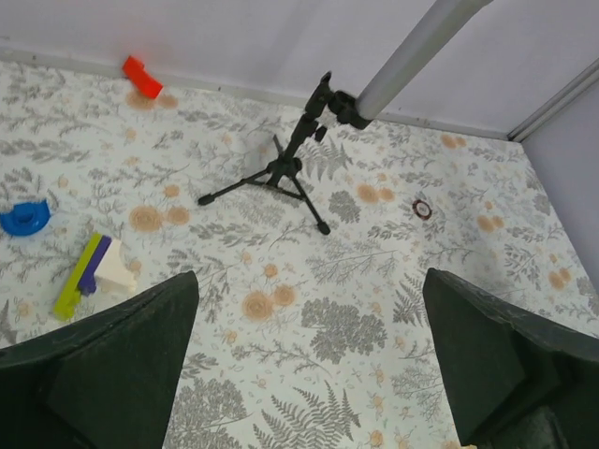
* **larger camera distance the grey tube at [415, 42] or the tripod at [280, 174]:** the tripod
* **larger camera distance the point at [511, 221] or the point at [557, 412]:** the point at [511, 221]
* **larger camera distance the point at [220, 109] or the point at [227, 289]:** the point at [220, 109]
